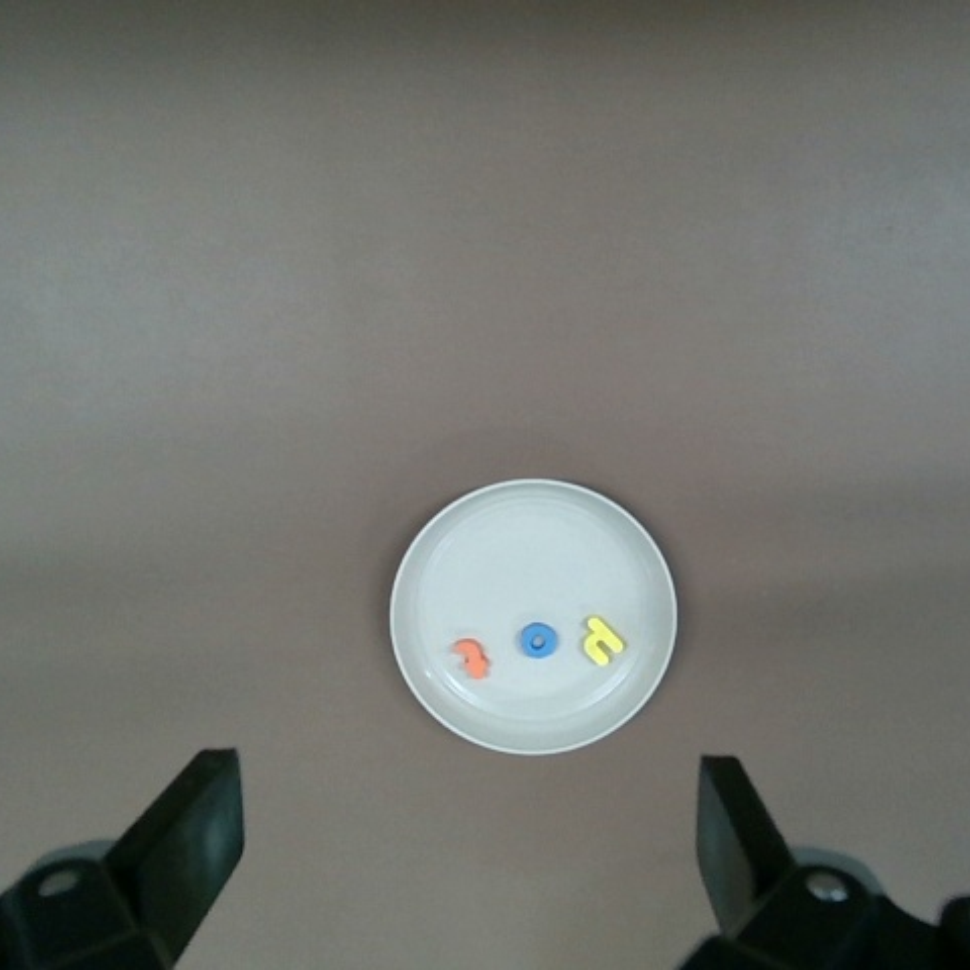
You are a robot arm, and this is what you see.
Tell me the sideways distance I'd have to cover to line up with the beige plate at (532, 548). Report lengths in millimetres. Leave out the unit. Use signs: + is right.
17
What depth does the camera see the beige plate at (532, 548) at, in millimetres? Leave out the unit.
553
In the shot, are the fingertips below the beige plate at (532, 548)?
yes
